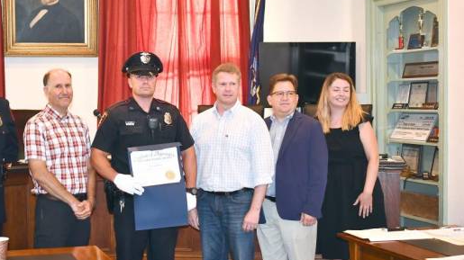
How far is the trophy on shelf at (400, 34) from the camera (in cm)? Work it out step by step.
Edges: (401, 14), (401, 49)
Real span ≈ 35.9 cm
Span in the image = 49 − 14 = 35 px
Focal length ≈ 710 px
Depth = focal length × real span / span in the image = 710 × 35.9 / 35 = 728.3 cm
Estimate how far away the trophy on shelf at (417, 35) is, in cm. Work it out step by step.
Edges: (422, 9), (412, 49)
Real span ≈ 40.8 cm
Span in the image = √((422 − 412)² + (49 − 9)²) = 41 px
Depth = focal length × real span / span in the image = 710 × 40.8 / 41 = 706.5 cm
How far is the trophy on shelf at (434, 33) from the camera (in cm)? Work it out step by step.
Edges: (435, 15), (433, 46)
Real span ≈ 29.4 cm
Span in the image = √((435 − 433)² + (46 − 15)²) = 31 px
Depth = focal length × real span / span in the image = 710 × 29.4 / 31 = 673.4 cm
